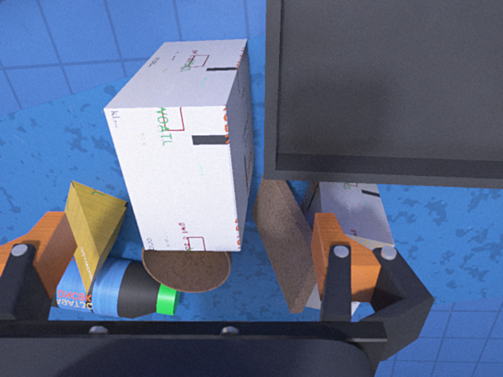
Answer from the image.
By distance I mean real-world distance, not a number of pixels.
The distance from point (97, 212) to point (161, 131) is 14.9 cm.
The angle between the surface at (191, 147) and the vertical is 90 degrees.
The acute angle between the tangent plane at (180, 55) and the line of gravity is 0 degrees.
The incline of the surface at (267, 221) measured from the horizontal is 70 degrees.
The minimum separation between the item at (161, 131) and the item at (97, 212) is 6.5 cm.
